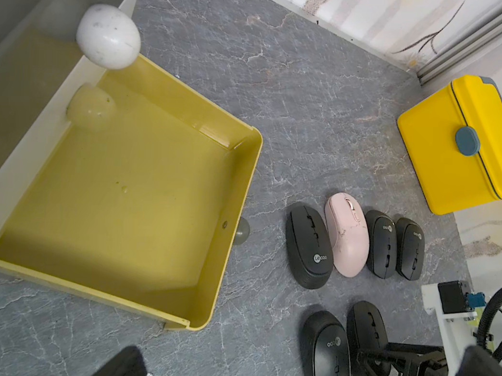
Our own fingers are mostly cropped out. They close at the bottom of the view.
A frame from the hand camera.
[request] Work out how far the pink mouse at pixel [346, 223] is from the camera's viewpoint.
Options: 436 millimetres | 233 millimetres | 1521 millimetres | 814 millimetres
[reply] 436 millimetres
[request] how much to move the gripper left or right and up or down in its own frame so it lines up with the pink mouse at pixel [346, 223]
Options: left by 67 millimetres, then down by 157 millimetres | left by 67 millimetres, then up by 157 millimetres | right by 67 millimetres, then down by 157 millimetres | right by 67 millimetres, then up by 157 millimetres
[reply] right by 67 millimetres, then down by 157 millimetres
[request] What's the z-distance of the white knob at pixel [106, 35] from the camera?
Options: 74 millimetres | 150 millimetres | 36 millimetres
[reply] 150 millimetres
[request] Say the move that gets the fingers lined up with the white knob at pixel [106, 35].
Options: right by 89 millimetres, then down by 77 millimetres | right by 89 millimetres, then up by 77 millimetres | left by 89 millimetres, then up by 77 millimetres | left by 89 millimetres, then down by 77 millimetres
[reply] left by 89 millimetres, then up by 77 millimetres
